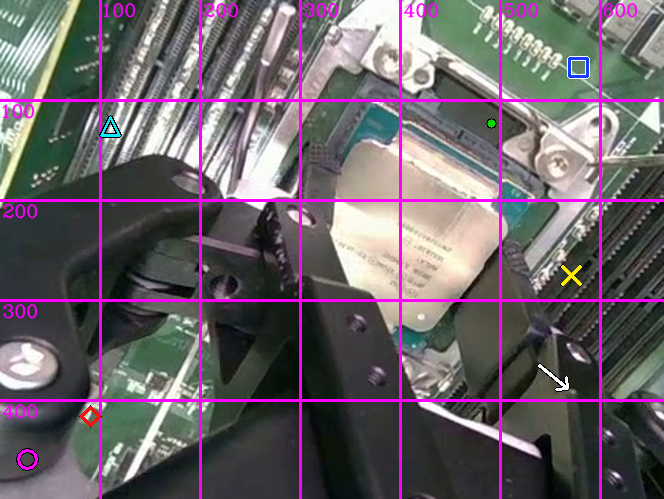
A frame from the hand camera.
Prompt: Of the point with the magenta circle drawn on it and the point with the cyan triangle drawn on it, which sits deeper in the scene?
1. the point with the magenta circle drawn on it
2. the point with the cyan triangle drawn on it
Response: 2

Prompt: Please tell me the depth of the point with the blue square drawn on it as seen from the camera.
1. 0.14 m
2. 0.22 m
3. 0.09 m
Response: 1

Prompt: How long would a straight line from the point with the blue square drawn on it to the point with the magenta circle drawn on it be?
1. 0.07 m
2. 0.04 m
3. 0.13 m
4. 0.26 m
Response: 3

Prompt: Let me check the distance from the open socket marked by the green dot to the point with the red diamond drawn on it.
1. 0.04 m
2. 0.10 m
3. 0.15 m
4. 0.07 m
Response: 3

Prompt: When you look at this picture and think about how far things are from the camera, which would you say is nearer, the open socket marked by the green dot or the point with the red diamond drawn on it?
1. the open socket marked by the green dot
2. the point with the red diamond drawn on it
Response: 1

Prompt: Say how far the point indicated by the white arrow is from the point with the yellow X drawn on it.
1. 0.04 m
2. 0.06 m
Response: 2

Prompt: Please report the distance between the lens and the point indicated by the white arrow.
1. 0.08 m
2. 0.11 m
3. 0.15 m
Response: 2

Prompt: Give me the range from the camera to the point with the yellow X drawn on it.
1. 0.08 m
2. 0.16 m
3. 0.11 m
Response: 2

